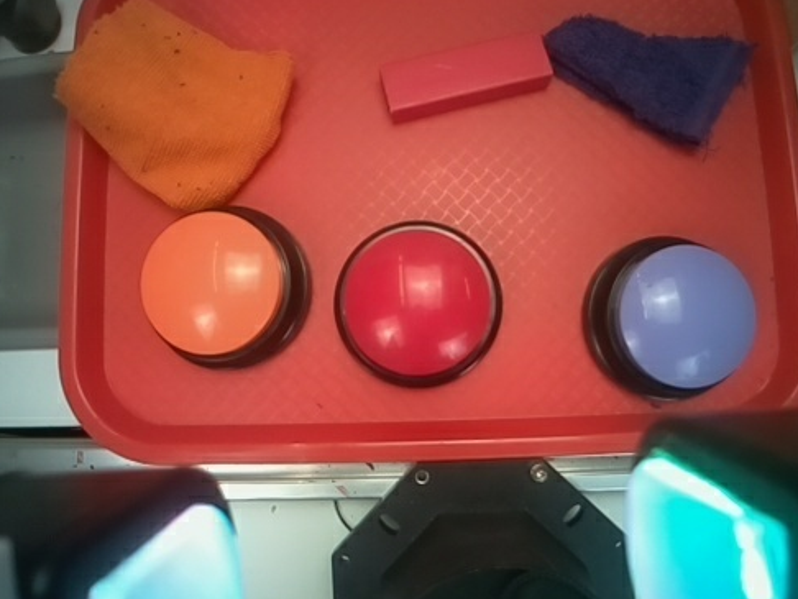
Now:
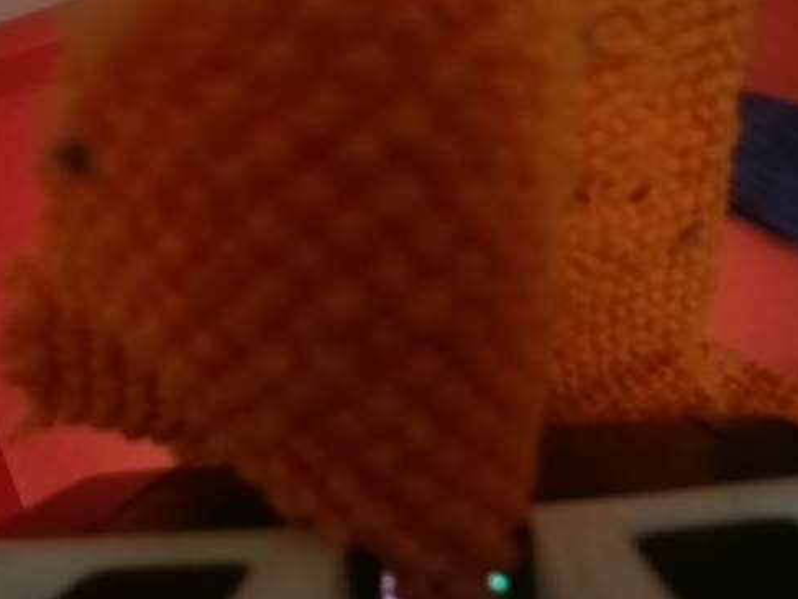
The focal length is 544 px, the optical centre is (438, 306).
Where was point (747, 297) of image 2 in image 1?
[619, 164]
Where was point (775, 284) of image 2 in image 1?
[639, 160]
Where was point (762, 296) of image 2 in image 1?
[630, 165]
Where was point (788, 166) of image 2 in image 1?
[640, 73]
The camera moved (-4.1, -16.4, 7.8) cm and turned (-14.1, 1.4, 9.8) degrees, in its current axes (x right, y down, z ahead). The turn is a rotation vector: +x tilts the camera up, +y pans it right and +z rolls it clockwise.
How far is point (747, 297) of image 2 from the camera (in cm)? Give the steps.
In image 1: (619, 164)
Lens distortion: too large to triangulate
Depth ≈ 19.7 cm
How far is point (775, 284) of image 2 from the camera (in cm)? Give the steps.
In image 1: (639, 160)
Lens distortion: too large to triangulate
Depth ≈ 19.7 cm
